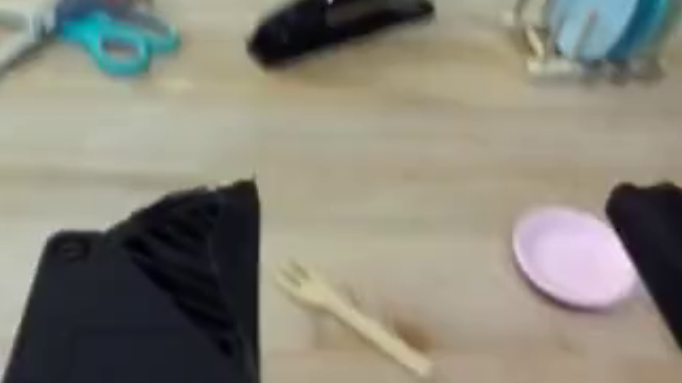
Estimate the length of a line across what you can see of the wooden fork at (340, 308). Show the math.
Actual size ~ 11.2 cm
Endpoints: (277, 268), (433, 367)
Size in pixels = sqrt((433 - 277)**2 + (367 - 268)**2) = 185 px
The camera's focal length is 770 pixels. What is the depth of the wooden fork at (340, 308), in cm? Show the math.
Distance = focal length * actual size / size in pixels = 770 * 11.2 / 185 = 46.6 cm
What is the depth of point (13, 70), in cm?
61.8
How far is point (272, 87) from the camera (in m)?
0.626
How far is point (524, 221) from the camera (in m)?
0.528
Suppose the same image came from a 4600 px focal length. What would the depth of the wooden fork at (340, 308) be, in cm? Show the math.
Distance = focal length * actual size / size in pixels = 4600 * 11.2 / 185 = 278.5 cm
